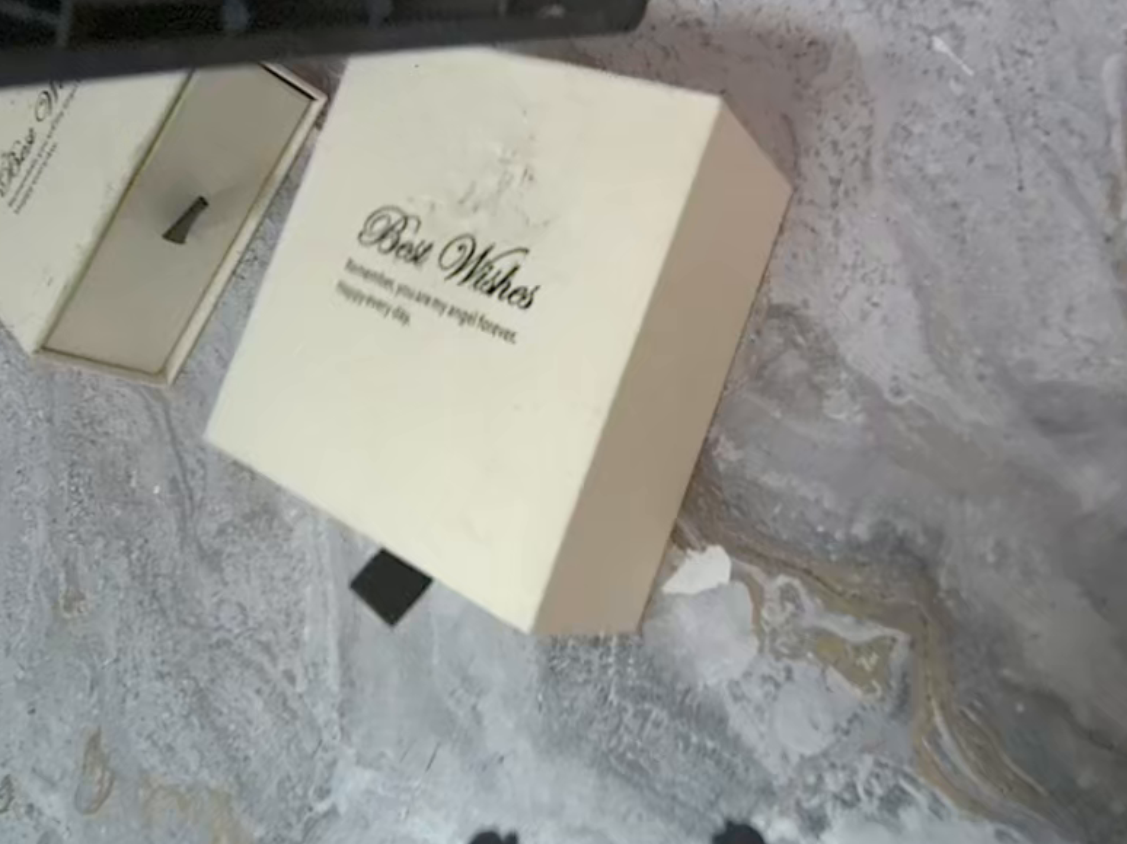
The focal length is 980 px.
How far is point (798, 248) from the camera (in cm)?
17.2
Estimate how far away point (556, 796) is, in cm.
17.0
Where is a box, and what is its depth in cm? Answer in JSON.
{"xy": [497, 316], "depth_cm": 15.5}
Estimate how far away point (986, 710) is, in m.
0.142
